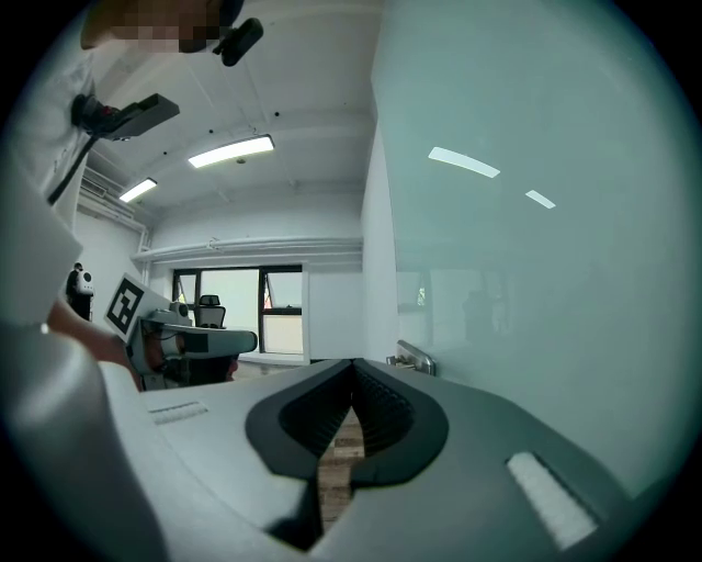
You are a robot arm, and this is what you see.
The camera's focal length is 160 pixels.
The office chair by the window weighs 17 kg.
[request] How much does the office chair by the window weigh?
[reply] The office chair weighs 17 kg.
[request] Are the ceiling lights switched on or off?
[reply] Switched on
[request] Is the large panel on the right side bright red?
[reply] No, it is a pale greenish colour.
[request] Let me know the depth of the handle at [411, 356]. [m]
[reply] About 0.31 meters.
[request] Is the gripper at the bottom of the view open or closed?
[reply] The gripper is closed, with its black fingertips meeting at the front.
